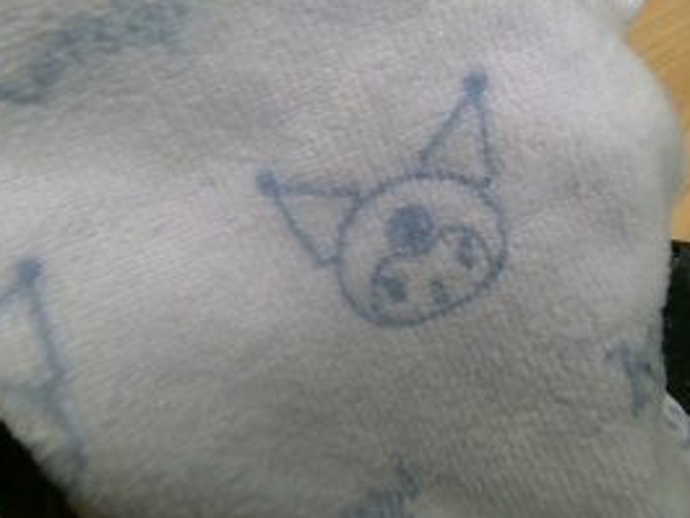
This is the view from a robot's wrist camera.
distance between the towel at <292, 245> and the surface at <100, 331>: 2.3 cm
the towel at <292, 245> depth (from camera): 6.7 cm
distance camera to the surface at <511, 477>: 6.9 cm
